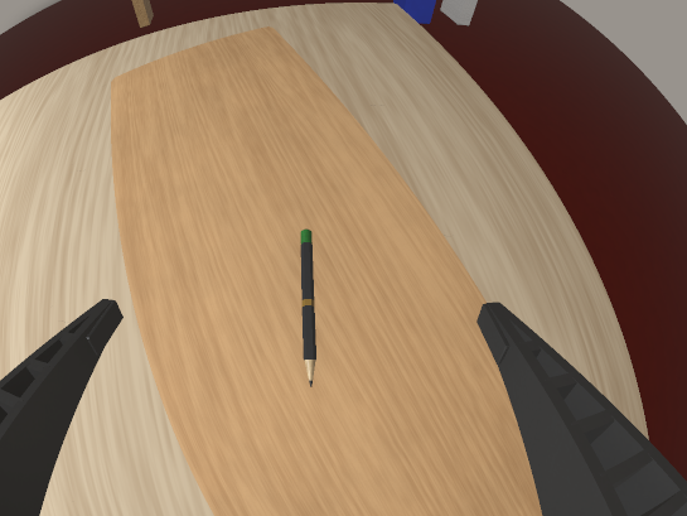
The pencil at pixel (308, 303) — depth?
Measured from the camera, the pencil at pixel (308, 303) is 20.0 centimetres away.
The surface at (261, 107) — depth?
Measured from the camera, the surface at (261, 107) is 28.0 centimetres away.
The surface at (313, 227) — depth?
Measured from the camera, the surface at (313, 227) is 23.1 centimetres away.
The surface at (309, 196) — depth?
Measured from the camera, the surface at (309, 196) is 24.2 centimetres away.
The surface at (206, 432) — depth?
Measured from the camera, the surface at (206, 432) is 16.6 centimetres away.
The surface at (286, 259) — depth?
Measured from the camera, the surface at (286, 259) is 21.9 centimetres away.
